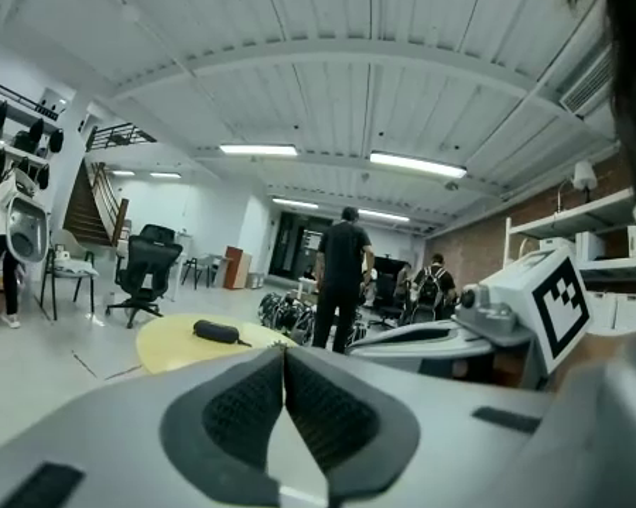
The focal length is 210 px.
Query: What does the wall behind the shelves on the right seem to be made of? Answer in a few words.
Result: Reddish-brown brick
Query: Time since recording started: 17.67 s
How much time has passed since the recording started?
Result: 17.67 seconds have passed since the recording started.
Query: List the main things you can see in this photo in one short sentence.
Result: There are people, office chairs, a yellow round table with a dark object on it, shelves, a staircase, ceiling lights and a black-and-white marker.
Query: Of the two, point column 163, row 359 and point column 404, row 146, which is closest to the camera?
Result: point column 163, row 359
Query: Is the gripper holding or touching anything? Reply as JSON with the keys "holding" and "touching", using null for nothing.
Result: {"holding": null, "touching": null}
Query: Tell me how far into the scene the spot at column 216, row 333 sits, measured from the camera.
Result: ~0.64 metres
